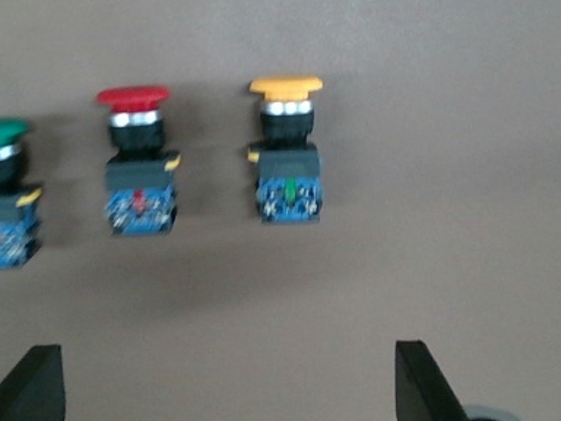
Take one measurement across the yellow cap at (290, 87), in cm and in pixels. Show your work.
Real size ≈ 3.9 cm
Opposite edges: (250, 90), (322, 86)
Apparent size = √((322 - 250)² + (90 - 86)²) = 72 px
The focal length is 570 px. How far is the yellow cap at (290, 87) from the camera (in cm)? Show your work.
Distance = focal length × real size / apparent size = 570 × 3.9 / 72 = 30.9 cm
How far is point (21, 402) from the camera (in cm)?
12.4
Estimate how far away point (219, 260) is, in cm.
33.9
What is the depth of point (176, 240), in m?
0.336
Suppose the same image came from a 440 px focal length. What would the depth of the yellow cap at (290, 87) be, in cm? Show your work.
Distance = focal length × real size / apparent size = 440 × 3.9 / 72 = 23.8 cm
